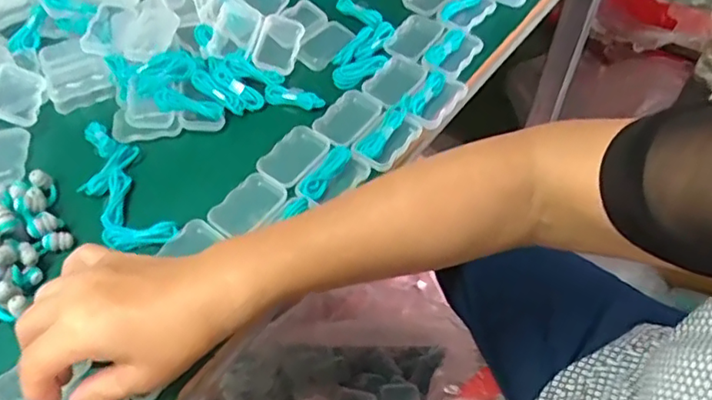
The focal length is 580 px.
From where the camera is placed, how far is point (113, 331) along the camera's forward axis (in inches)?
11.53

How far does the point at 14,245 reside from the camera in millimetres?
400

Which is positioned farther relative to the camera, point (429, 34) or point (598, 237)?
point (429, 34)

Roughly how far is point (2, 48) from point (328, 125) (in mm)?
315

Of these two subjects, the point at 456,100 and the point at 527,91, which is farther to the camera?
the point at 527,91

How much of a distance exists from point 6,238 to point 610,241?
1.288 feet

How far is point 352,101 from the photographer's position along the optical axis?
1.641 ft

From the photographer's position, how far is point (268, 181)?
1.461ft

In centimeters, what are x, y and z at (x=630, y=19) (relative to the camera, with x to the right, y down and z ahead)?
(40.4, -26.6, 85.9)

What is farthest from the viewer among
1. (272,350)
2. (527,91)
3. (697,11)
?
(527,91)

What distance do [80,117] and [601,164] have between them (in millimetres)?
445

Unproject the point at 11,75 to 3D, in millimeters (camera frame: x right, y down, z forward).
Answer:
(-295, -106, 498)

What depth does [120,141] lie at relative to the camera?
0.474 m

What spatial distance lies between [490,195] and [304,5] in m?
0.336

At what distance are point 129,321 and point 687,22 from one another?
2.783 feet

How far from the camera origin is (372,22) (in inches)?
21.81

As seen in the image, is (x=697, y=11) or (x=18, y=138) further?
(x=697, y=11)

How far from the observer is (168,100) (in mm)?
470

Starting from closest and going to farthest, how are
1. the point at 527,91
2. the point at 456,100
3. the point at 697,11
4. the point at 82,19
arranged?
the point at 456,100
the point at 82,19
the point at 697,11
the point at 527,91

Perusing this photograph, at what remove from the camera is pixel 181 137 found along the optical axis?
48.7cm

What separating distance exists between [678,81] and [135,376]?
3.408ft

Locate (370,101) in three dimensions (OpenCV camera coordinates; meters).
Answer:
(0.012, -0.084, 0.493)

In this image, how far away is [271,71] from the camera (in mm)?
511
